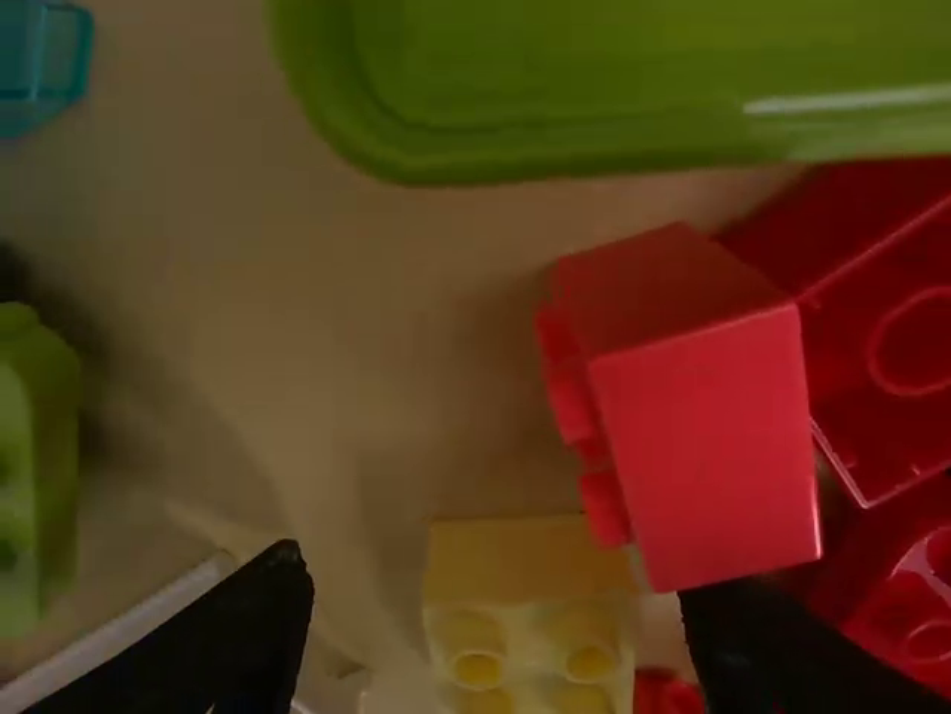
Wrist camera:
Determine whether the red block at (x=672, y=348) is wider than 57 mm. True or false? false
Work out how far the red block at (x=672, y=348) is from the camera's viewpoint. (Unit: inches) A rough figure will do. About 2 in from the camera.
